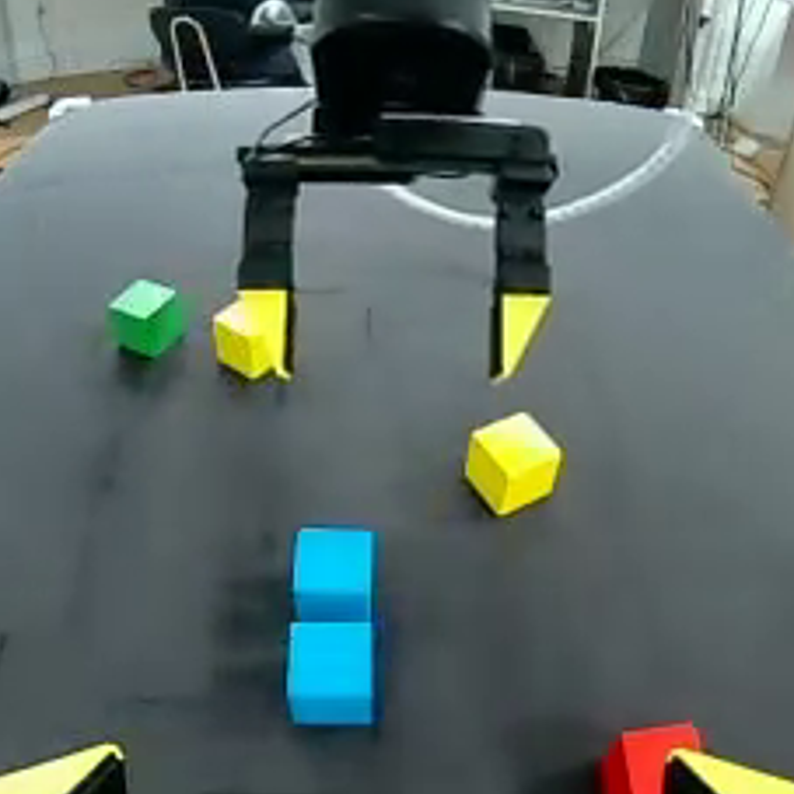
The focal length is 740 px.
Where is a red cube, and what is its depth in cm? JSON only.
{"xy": [631, 774], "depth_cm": 23.3}
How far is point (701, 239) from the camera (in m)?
0.509
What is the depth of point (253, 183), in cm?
29.0
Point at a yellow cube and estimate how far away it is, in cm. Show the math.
Pixel: (508, 456)
Opposite edges: (473, 482), (554, 441)
Size in the image = sqrt((554 - 473)^2 + (482 - 441)^2) = 91 px
Physical size: about 4.1 cm
Distance = focal length * physical size / size in the image = 740 * 4.1 / 91 = 33.3 cm
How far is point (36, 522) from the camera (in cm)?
32.8
